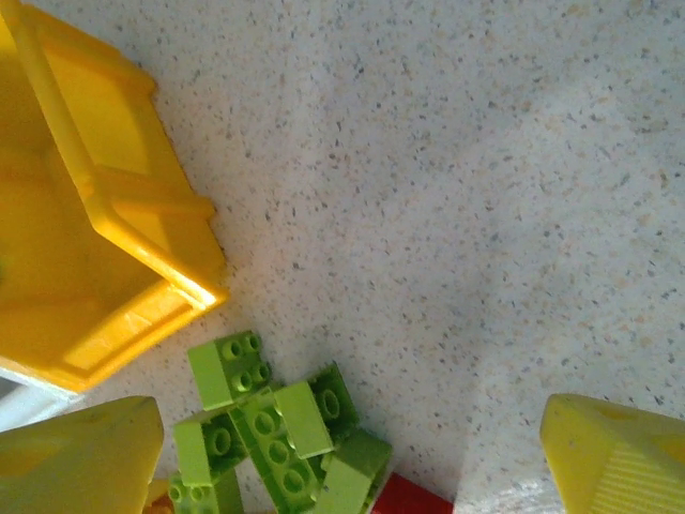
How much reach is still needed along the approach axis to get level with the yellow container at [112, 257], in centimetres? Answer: 17.2 cm
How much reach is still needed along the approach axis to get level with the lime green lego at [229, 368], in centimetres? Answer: 9.2 cm
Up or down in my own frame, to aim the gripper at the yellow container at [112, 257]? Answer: down
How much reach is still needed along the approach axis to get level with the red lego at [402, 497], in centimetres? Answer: 5.4 cm
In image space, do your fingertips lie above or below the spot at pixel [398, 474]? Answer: above
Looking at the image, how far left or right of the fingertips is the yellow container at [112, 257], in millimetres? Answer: left: 151 mm
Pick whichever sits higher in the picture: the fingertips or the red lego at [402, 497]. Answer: the fingertips
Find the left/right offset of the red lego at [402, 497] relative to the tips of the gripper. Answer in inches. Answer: right: 1.0 in
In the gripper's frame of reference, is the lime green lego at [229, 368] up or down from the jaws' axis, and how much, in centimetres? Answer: down: 6.6 cm
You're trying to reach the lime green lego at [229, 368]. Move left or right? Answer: left
